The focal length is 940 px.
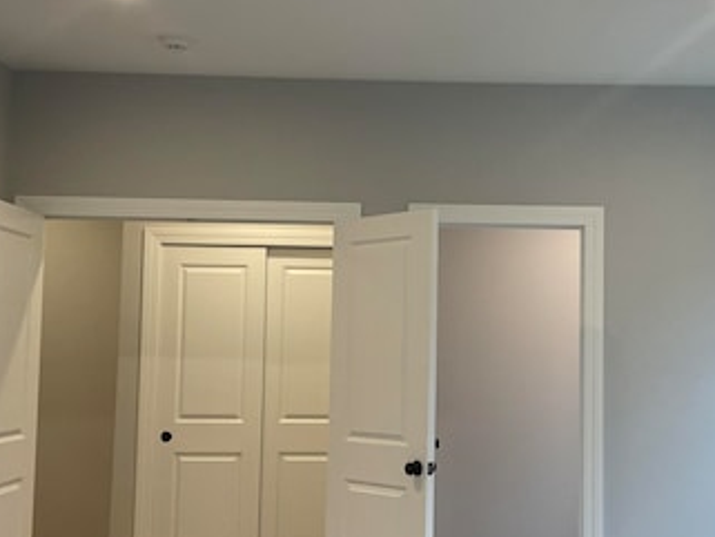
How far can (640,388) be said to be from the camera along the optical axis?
4222mm

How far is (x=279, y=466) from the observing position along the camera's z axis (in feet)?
18.0

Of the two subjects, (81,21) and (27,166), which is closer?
(81,21)

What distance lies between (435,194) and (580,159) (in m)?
0.70

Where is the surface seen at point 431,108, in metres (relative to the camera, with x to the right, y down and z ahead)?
(0.35, -0.76, 4.45)

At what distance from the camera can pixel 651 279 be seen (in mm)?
4270

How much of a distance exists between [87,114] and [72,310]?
196 cm

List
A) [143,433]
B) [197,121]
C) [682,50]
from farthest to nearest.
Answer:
[143,433] → [197,121] → [682,50]

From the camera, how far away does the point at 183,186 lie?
4.50 m

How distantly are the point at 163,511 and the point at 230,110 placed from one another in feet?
7.78

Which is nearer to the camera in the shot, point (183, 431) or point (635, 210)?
point (635, 210)

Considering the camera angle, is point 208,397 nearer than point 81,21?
No

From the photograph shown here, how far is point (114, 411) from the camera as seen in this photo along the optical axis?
19.7 feet

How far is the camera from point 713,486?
163 inches

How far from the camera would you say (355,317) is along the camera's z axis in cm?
424

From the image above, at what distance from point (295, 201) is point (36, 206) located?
46.3 inches

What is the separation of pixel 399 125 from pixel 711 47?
146 centimetres

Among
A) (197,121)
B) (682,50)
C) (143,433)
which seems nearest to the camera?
(682,50)

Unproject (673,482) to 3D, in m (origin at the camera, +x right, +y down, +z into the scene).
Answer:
(1.45, 0.98, 4.17)

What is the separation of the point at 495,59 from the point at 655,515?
218 cm

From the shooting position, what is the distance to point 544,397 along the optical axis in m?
5.95

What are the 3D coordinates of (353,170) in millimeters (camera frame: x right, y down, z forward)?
(-13, -459, 4462)

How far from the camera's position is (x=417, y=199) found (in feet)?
14.5
